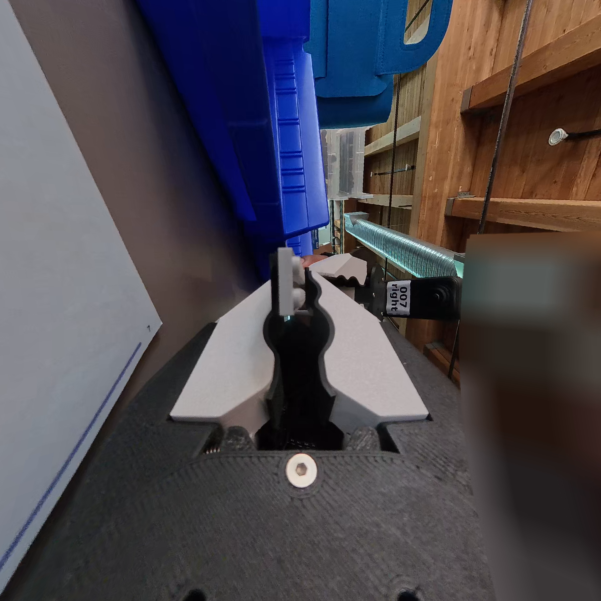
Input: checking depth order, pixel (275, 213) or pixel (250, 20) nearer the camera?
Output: pixel (250, 20)
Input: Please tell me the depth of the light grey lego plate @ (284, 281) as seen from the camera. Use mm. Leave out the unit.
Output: 68
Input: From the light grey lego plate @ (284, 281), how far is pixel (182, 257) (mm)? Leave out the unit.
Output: 87
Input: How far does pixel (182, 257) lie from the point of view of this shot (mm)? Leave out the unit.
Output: 132
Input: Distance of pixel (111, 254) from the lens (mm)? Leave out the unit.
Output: 77
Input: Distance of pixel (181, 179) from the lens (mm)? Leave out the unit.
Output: 139
